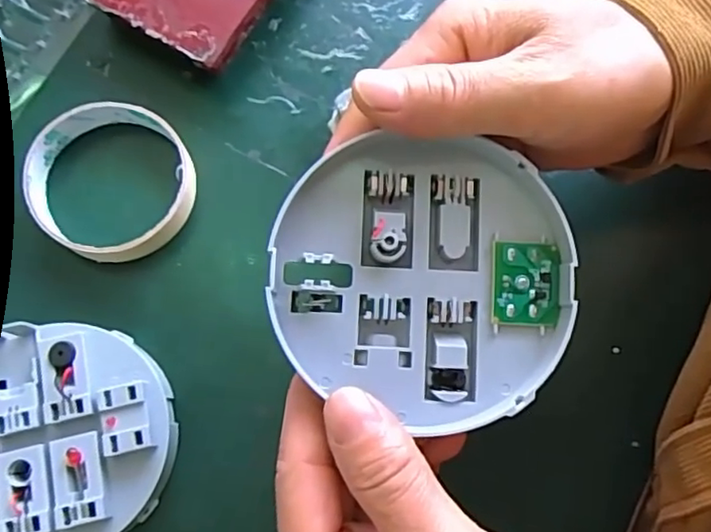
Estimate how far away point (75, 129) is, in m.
0.308
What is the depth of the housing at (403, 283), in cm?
22.1
